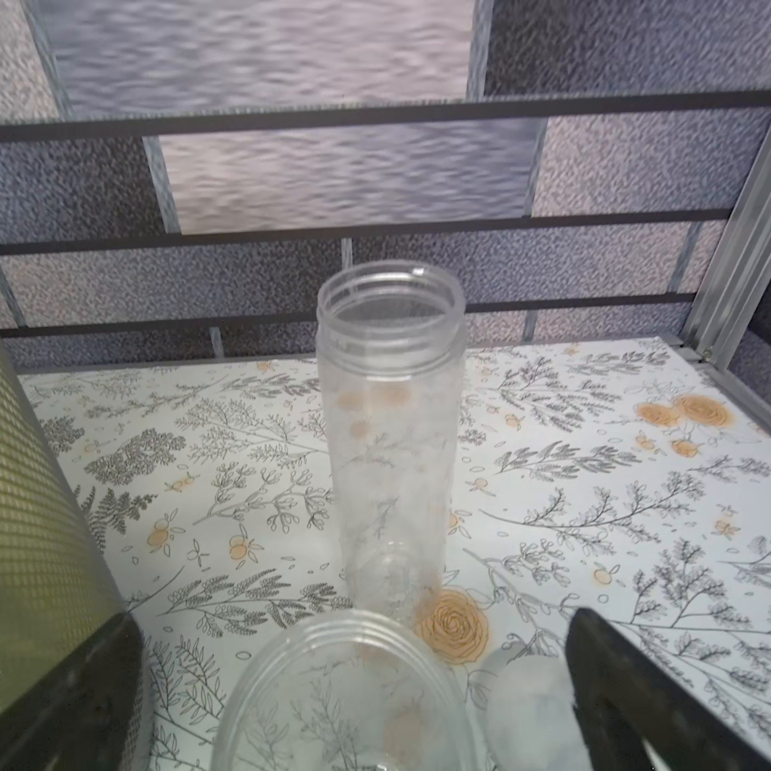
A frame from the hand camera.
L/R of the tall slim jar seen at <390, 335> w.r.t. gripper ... right
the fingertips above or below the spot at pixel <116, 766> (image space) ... above
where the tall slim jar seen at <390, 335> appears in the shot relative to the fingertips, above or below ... above
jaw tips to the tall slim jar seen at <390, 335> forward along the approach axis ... 71 millimeters
